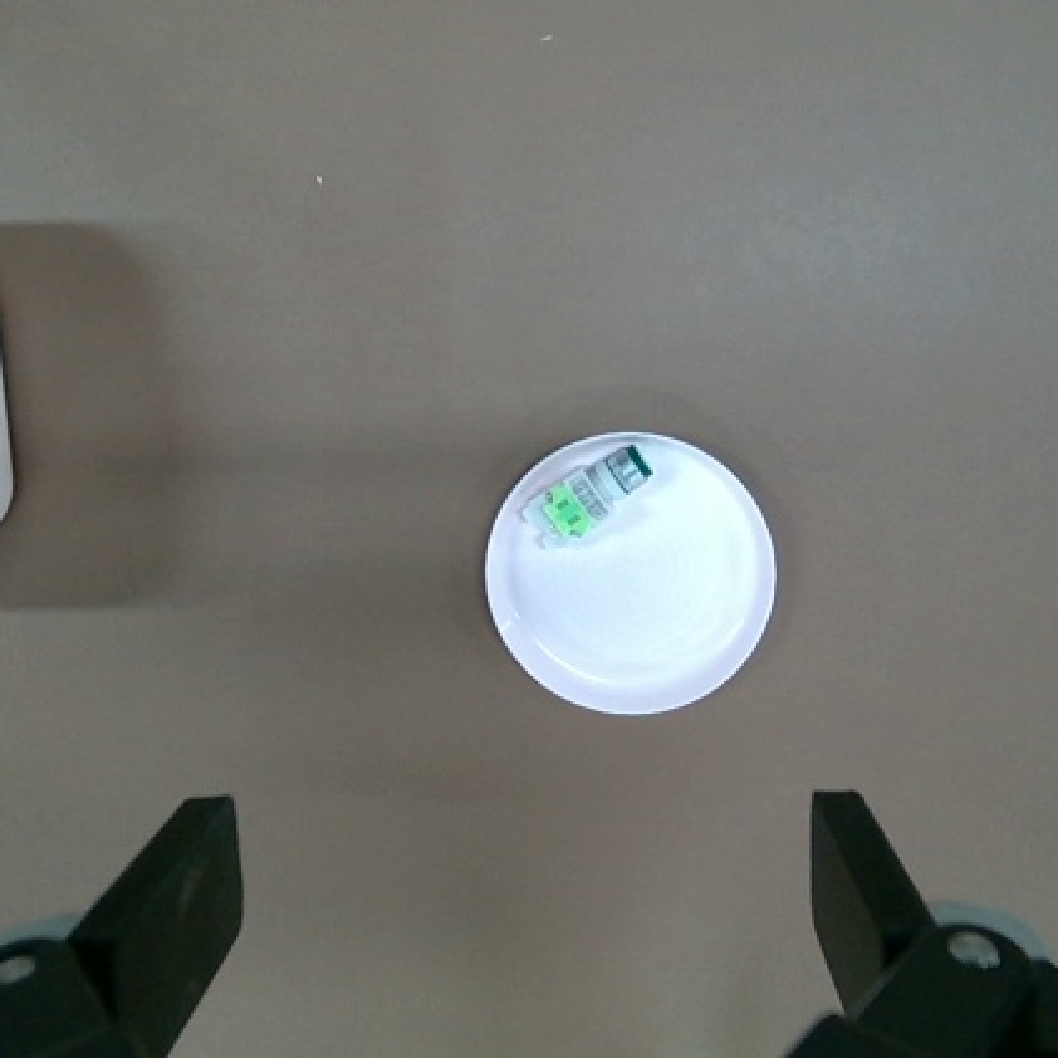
The estimated depth of the pink plate from the camera is 63.8 cm.
The width across the pink plate works out to 18.7 cm.
